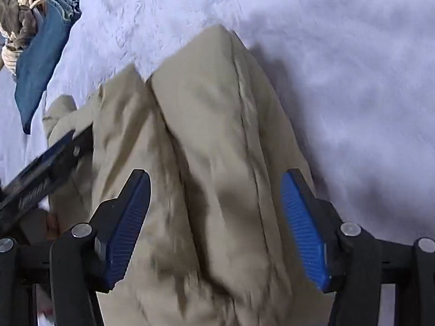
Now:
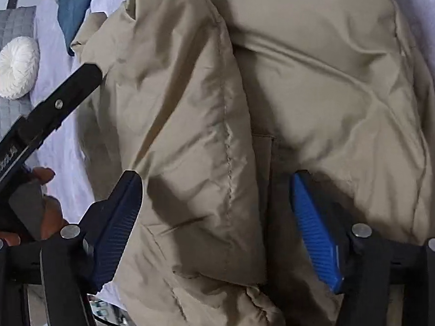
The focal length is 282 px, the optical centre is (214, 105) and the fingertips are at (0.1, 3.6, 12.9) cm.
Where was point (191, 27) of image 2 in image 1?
[136, 108]
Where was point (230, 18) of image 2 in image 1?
[157, 103]
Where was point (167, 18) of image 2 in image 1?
[121, 102]
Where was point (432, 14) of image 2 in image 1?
[303, 93]
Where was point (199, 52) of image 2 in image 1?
[142, 125]
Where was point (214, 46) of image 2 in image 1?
[153, 121]
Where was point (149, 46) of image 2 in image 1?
[110, 120]
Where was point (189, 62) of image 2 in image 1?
[135, 131]
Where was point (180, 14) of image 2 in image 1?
[129, 99]
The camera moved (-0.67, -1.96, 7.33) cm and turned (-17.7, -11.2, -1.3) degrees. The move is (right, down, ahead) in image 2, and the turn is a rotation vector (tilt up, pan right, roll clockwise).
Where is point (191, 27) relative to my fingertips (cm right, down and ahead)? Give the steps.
Same point in image 1: (136, 108)
Lens distortion: small
Corrected for the turn = (136, 108) rotated by (17.7, 11.2, 1.3) degrees = (192, 18)
Shift in y = 18 - 27 = -9 px, too small to triangulate
Depth by eye ≈ 13.7 cm
Right of the camera = (x - centre x) * depth / focal length = (191 - 214) * 13.7 / 282 = -1.1 cm
Down from the camera = (y - centre y) * depth / focal length = (27 - 105) * 13.7 / 282 = -3.8 cm
Offset = (right, down, depth) - fingertips = (-1.1, -3.8, 13.7) - (0.1, 3.6, 12.9) = (-1.2, -7.4, 0.8) cm
Between the fingers? no
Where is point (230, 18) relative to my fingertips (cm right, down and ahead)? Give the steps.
Same point in image 1: (157, 103)
Lens distortion: too large to triangulate
Depth by eye ≈ 15.1 cm
Right of the camera ≈ 0.9 cm
Down from the camera ≈ -4.9 cm
Offset = (right, down, depth) - fingertips = (0.9, -4.9, 15.1) - (0.1, 3.6, 12.9) = (0.8, -8.5, 2.2) cm
Between the fingers? no
